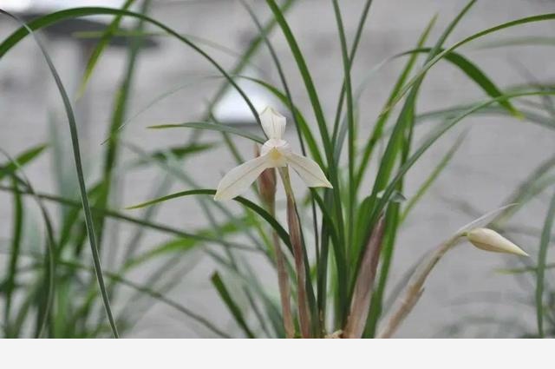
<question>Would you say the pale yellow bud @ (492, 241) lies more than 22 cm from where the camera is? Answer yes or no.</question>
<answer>yes</answer>
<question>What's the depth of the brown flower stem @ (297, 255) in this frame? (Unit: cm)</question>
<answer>approx. 53.1 cm</answer>
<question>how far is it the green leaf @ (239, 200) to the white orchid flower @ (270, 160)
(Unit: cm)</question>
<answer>approx. 4.4 cm</answer>
